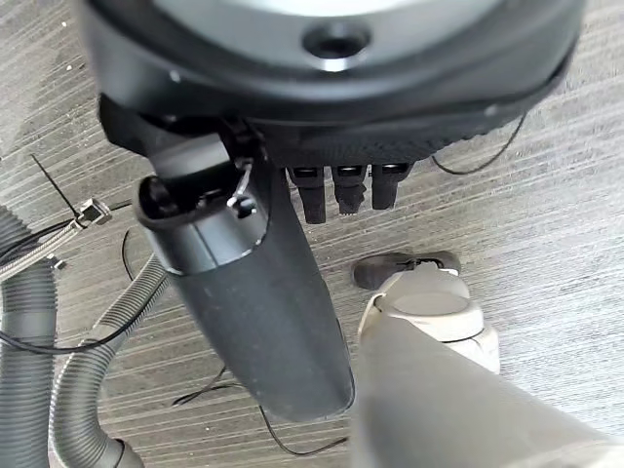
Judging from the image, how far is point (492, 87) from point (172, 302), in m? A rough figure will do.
0.80 m
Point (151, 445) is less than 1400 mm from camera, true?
yes
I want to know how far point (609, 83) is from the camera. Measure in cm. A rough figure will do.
50 cm
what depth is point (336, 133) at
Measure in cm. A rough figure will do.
6 cm
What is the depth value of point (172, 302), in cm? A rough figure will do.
73 cm
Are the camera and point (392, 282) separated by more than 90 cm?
no
